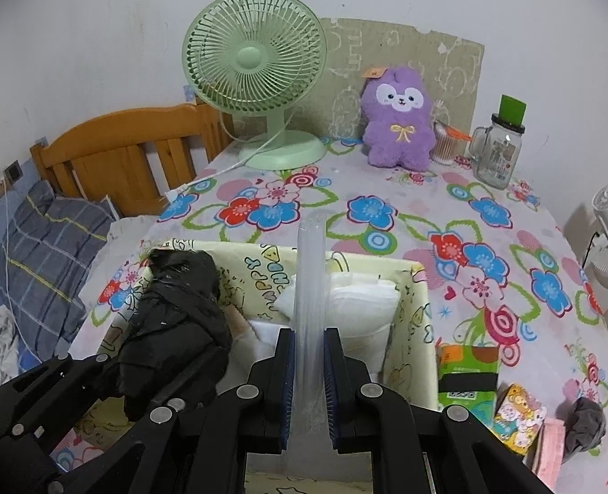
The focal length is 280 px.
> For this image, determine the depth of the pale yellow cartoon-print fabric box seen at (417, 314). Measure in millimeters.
~153 mm
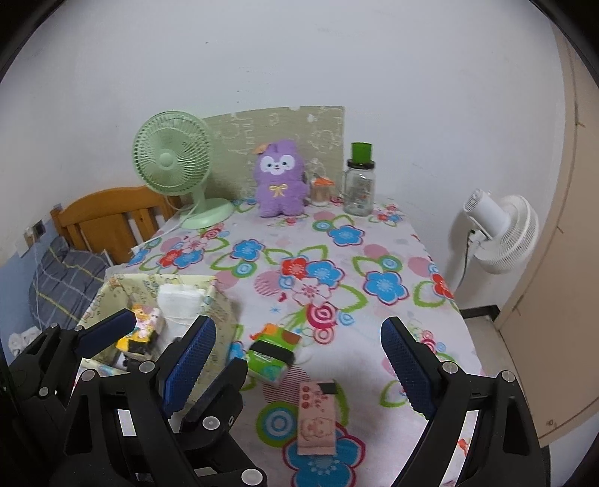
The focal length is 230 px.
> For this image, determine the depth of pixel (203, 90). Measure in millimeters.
~517 mm
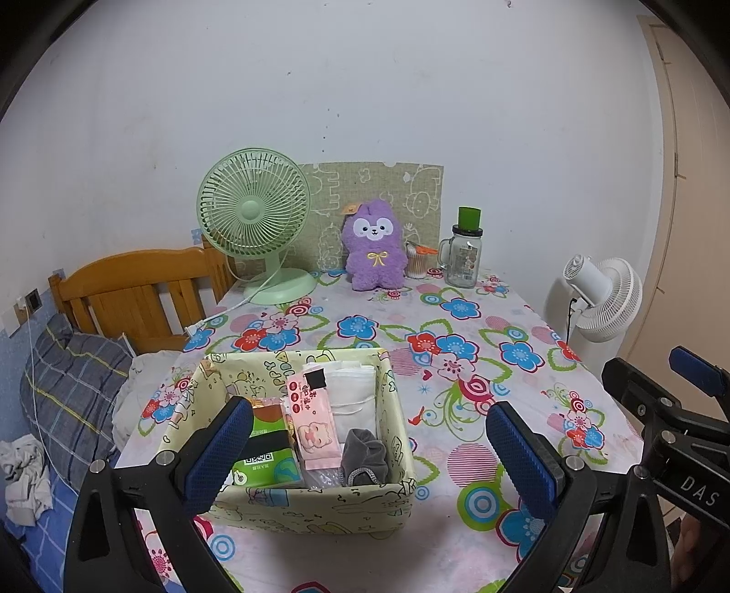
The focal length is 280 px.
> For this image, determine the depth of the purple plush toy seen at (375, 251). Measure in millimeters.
~606 mm
